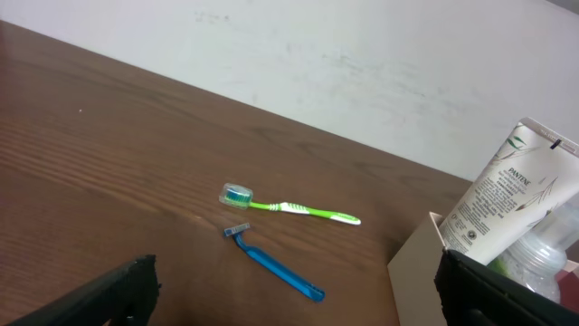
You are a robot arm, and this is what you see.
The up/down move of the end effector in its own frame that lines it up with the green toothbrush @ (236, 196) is 4.4 inches down.
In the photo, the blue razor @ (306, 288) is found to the right of the gripper.
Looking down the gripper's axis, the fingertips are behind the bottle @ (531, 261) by 4.5 inches.
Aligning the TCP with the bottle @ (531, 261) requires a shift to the right.
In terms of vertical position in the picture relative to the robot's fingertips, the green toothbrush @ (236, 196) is further up.
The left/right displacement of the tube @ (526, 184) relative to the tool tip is 7.3 inches to the right.
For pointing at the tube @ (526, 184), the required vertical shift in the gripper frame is down.
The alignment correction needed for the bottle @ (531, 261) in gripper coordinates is 7.9 inches to the right and 4.3 inches down.
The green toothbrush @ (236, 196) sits 10.0 inches from the gripper's fingertips.
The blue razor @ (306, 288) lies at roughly 11.0 inches from the camera.
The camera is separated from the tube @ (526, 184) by 9.1 inches.
